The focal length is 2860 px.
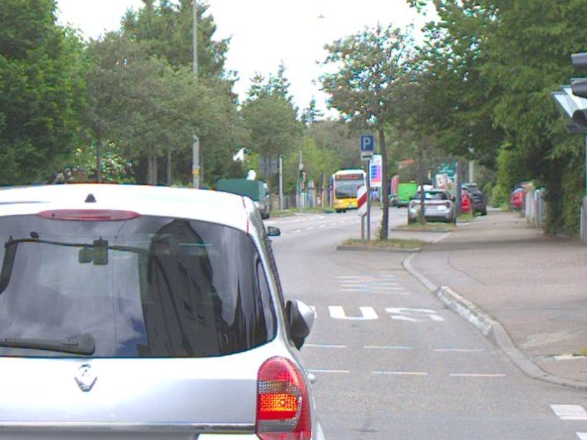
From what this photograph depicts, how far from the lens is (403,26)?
7314 cm

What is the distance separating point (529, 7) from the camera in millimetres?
72800

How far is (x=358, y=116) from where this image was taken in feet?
245

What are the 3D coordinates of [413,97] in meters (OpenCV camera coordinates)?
(2.98, -3.05, 72.06)

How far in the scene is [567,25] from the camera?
70122 mm

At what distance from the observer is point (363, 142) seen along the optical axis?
73259 mm

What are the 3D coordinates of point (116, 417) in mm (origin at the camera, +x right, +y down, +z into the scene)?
(-570, 634, 9192)

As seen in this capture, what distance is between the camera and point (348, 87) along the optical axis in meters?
73.1

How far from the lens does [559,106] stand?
69.5 meters

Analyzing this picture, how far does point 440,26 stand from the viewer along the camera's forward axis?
74.0 metres

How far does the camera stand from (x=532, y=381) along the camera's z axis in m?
26.5
